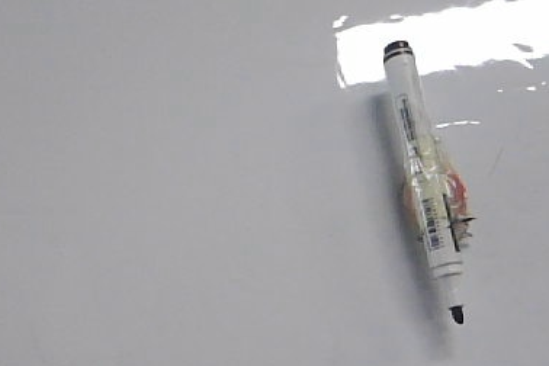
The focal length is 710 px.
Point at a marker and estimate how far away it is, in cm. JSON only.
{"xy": [429, 175], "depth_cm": 32.2}
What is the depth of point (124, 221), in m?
0.347
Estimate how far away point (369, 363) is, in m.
0.325
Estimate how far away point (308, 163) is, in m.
0.353
